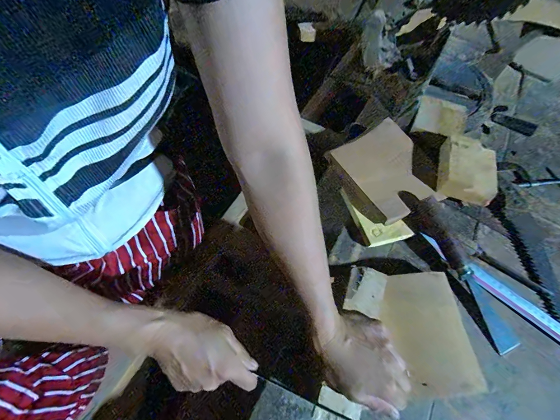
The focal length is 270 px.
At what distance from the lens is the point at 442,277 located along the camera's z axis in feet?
1.401

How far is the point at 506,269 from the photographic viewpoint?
468 mm

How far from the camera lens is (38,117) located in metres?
0.208

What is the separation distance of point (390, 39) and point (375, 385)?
73.9cm

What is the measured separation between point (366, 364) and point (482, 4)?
709 millimetres

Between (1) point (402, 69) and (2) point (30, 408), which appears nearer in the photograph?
(2) point (30, 408)

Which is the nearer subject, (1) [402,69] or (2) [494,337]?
(2) [494,337]

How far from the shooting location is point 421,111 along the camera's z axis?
23.62 inches

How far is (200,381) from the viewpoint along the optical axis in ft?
0.982

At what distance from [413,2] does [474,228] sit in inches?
19.31

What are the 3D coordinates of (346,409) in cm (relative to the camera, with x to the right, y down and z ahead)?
(7.6, 22.9, 31.4)

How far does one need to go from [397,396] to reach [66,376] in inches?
17.45

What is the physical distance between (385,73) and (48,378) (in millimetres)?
874

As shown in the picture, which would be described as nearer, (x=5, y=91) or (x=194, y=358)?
(x=5, y=91)

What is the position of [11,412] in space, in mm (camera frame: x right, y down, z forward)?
(-321, 242, 328)

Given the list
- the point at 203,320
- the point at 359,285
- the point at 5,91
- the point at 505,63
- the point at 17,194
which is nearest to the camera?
the point at 17,194

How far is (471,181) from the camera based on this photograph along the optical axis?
47.6 centimetres

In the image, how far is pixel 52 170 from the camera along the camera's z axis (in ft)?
0.569

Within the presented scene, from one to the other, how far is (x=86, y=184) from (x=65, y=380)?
0.360 meters

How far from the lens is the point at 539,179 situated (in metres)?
0.682

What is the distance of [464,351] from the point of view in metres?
0.378

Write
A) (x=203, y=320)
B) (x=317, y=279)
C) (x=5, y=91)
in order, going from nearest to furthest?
(x=5, y=91) < (x=317, y=279) < (x=203, y=320)

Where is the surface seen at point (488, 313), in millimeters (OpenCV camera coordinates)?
(332, 164, 436)
